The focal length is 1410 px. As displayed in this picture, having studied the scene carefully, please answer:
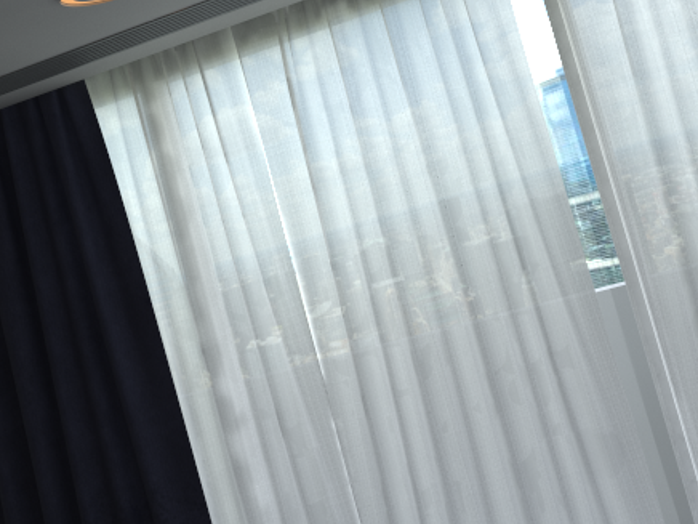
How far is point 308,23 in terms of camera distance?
533 cm

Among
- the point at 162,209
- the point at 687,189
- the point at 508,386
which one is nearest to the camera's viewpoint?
the point at 687,189

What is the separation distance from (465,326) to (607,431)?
2.08ft

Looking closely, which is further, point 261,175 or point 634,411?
point 261,175

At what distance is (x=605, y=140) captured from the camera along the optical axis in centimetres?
489

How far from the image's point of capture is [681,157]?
15.8 ft

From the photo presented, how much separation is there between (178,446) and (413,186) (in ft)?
4.59

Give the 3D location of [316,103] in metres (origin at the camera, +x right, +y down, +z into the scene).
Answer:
(-0.13, -0.61, 5.39)

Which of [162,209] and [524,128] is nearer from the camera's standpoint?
[524,128]

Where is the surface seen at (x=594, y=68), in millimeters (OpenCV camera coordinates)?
(859, -675, 4879)

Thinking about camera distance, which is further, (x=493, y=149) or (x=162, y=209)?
(x=162, y=209)

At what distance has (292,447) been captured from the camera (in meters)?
5.47

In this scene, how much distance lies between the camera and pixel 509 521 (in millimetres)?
5222

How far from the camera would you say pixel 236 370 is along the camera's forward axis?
562 cm

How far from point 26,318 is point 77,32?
1.50 m

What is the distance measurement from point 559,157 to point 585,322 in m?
0.60

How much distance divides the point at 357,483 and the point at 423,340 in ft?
2.00

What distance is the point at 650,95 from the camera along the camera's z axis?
4.76 meters

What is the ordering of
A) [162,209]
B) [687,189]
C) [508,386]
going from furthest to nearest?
[162,209]
[508,386]
[687,189]

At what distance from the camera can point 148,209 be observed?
5674 millimetres

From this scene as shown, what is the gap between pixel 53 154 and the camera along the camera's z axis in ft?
19.0

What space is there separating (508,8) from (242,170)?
1230mm

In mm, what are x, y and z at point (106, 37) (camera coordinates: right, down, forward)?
(-860, -795, 4981)
